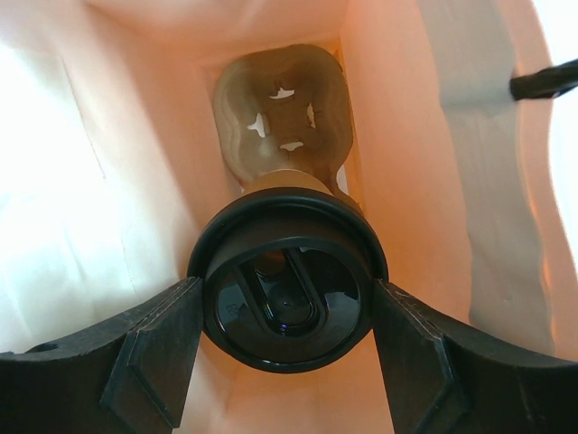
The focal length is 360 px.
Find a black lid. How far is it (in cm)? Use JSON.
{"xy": [287, 259], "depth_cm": 14.4}
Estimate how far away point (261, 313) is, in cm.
15.1
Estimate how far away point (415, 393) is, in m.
0.08
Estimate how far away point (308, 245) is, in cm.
13.3
